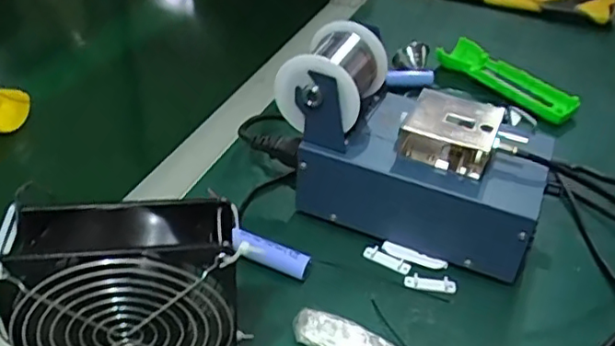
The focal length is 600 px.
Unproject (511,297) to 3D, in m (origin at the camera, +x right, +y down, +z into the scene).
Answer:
(0.149, 0.091, 0.441)

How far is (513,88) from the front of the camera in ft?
2.145

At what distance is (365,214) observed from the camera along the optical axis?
1.532 ft

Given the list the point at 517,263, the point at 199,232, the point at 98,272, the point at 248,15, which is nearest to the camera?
the point at 98,272

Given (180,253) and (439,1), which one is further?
(439,1)

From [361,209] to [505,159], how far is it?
0.113 meters

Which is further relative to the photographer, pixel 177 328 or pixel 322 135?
pixel 322 135

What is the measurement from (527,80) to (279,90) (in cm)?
34.5

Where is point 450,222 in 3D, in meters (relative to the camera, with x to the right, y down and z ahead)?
(0.104, 0.036, 0.437)

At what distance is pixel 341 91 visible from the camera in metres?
0.422

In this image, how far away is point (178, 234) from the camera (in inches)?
12.91

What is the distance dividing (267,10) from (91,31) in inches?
13.65

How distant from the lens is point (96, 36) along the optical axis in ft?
3.606

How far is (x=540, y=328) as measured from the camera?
0.424m

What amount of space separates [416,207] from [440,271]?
55mm

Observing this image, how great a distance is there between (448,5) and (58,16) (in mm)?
695

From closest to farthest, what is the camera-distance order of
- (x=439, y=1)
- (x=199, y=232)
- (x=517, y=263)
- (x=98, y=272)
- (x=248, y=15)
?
(x=98, y=272), (x=199, y=232), (x=517, y=263), (x=439, y=1), (x=248, y=15)

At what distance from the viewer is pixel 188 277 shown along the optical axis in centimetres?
30.9

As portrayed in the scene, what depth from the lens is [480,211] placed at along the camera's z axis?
0.421m

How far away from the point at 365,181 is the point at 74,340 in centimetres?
22.7

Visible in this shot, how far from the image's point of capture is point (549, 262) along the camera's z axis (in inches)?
18.67

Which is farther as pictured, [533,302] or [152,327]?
[533,302]

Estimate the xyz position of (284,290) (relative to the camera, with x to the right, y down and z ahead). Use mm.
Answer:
(-17, 84, 434)
